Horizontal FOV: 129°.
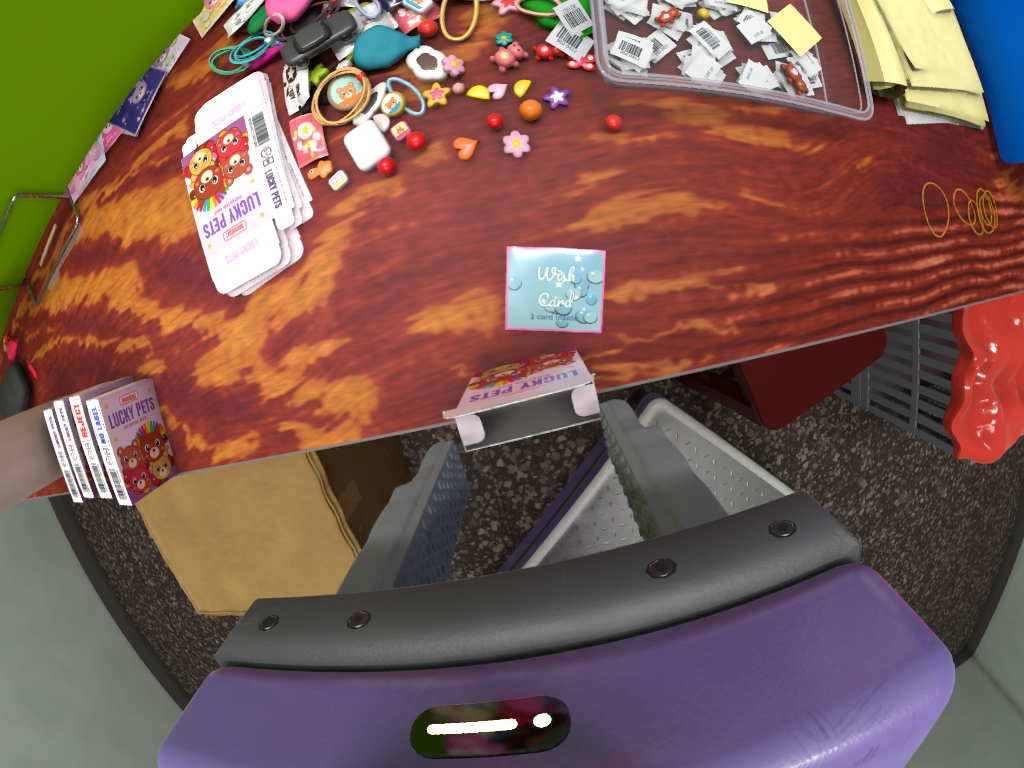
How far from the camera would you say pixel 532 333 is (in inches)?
11.18

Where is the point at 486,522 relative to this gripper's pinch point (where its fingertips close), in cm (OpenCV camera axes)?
(-7.5, 33.8, 96.9)

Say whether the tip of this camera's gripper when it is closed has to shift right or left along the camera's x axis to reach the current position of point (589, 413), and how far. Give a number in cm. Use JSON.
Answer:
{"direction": "right", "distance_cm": 2.7}

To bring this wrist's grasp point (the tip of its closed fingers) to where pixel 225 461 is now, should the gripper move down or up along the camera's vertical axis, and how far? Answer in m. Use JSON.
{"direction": "down", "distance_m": 0.037}

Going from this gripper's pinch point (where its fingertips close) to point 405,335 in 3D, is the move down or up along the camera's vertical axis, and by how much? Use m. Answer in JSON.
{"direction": "up", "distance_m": 0.058}

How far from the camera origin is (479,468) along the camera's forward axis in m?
1.11

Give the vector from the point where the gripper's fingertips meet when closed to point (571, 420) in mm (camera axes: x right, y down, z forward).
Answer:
(20, -9, 29)

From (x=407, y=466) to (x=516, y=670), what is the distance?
1107mm

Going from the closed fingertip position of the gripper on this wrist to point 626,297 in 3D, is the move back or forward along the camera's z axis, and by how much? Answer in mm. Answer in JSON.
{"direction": "forward", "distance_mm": 92}

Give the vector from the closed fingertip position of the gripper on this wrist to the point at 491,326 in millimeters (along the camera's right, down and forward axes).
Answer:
(-21, -63, 100)

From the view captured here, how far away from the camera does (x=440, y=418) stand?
0.30 m

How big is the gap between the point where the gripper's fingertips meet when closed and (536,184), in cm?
16.8

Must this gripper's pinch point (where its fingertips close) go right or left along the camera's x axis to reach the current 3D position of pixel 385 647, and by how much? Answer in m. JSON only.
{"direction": "left", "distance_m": 0.028}

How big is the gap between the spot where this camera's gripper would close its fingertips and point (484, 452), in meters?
0.93

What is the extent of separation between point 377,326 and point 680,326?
0.648 ft

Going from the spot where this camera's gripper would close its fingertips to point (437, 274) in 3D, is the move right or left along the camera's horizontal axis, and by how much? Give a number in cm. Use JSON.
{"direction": "left", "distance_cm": 5.5}

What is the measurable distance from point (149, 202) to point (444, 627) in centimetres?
39.6

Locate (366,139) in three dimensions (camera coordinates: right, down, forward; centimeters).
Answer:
(-9.2, -15.5, 24.8)

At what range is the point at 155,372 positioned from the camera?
11.85 inches

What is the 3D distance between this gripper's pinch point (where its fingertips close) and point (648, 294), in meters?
0.15
